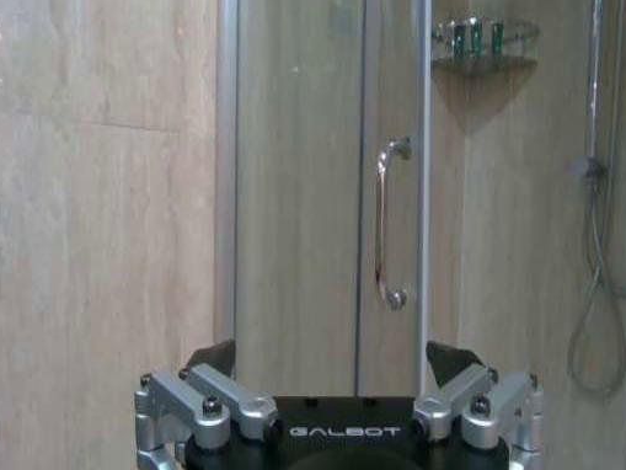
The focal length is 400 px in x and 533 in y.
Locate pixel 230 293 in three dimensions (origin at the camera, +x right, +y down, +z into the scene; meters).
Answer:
(-0.149, 0.079, 0.730)

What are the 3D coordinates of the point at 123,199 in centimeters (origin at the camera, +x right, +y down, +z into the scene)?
(-30.7, -4.3, 64.9)

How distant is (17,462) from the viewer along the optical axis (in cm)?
59.2

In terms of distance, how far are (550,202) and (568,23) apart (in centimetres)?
33.5

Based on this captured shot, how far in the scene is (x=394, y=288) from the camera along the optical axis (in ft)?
1.50

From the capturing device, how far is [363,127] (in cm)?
48.2

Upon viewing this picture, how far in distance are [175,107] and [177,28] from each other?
101 millimetres

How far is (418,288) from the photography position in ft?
1.48

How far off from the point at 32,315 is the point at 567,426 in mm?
1151

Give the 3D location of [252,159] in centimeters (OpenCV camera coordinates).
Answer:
(-10.3, -9.9, 69.2)

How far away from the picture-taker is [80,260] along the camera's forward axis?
0.62 metres

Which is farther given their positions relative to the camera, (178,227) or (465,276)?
(465,276)

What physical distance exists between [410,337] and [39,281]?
0.53 metres

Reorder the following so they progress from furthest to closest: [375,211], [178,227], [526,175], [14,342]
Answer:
[526,175] > [178,227] > [14,342] > [375,211]

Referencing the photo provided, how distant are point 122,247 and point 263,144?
264mm

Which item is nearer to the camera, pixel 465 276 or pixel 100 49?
pixel 100 49

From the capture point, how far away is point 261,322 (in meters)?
0.68

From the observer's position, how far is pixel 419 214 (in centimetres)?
44.7

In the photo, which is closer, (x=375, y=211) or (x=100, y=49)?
(x=375, y=211)

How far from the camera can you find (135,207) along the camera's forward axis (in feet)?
2.17

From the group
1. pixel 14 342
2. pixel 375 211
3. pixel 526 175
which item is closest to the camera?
pixel 375 211

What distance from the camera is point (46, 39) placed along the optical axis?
573 millimetres

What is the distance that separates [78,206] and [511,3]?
1.13 metres
